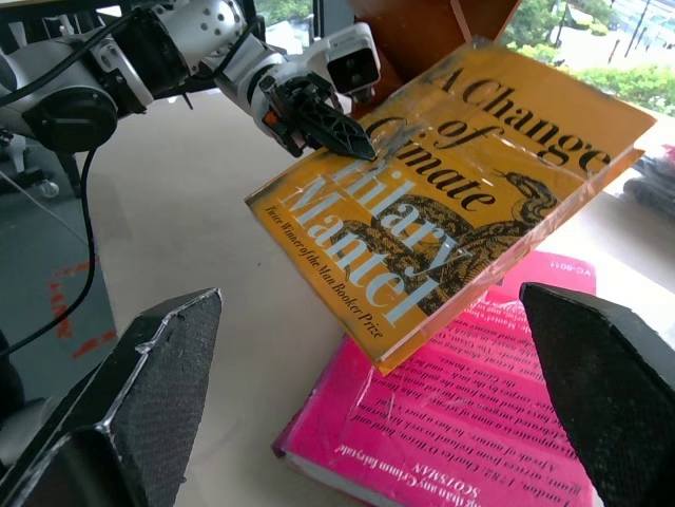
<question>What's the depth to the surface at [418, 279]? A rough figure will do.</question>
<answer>22 cm</answer>
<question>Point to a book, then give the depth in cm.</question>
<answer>[464, 202], 24 cm</answer>
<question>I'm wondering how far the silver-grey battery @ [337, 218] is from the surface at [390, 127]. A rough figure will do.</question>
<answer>no silver-grey battery in this image</answer>
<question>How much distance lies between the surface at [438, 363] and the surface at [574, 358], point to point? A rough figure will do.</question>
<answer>19 cm</answer>
